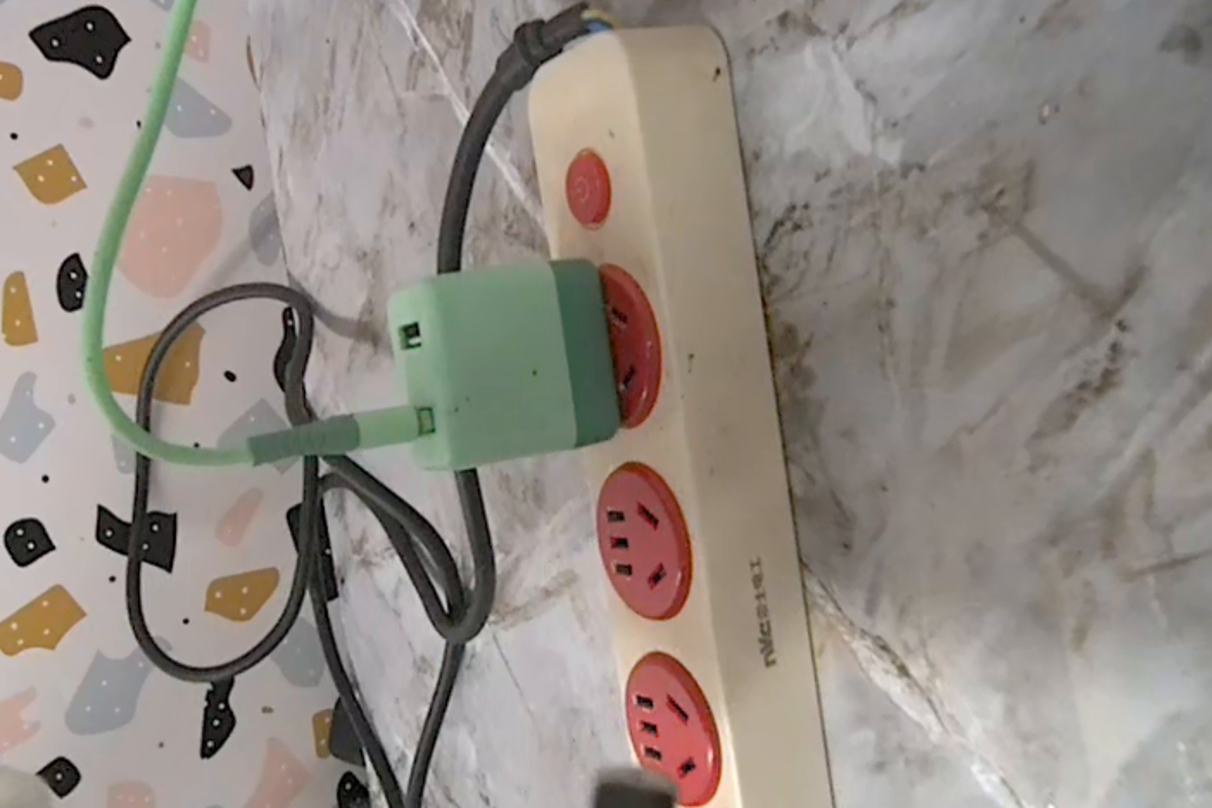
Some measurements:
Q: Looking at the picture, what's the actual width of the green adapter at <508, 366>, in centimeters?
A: The estimated width of the green adapter at <508, 366> is 4.8 cm.
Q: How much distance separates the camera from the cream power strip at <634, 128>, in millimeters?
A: The z-distance from the camera to the cream power strip at <634, 128> is 256 mm.
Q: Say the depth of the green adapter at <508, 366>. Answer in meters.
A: The green adapter at <508, 366> sits 0.257 m from the camera.
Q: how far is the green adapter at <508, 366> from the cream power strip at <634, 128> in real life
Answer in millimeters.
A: The distance of the cream power strip at <634, 128> from the green adapter at <508, 366> is about 56 mm.
